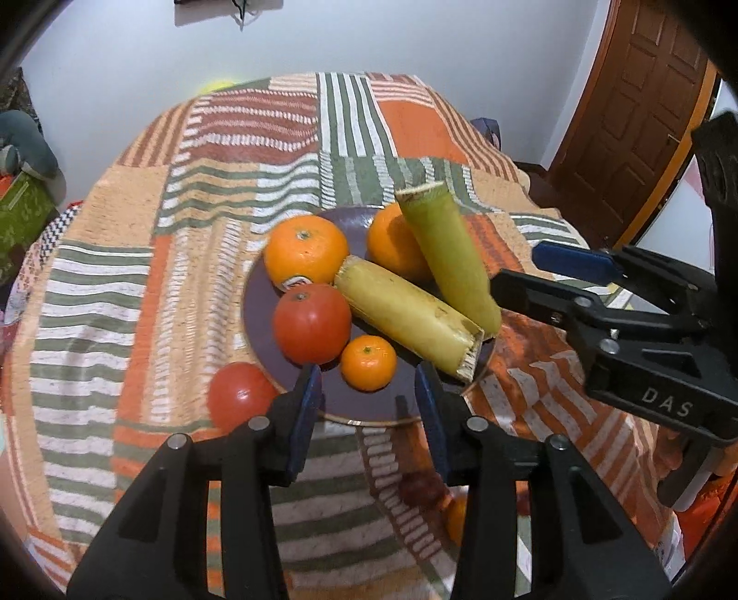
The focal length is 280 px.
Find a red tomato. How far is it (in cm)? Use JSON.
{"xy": [311, 321], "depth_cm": 15.7}
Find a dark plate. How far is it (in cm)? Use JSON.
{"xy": [388, 407], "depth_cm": 16.2}
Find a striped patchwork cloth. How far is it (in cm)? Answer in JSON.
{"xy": [132, 319], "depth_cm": 18.4}
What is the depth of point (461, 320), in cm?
16.4
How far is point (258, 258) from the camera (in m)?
0.213
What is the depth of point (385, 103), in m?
0.412
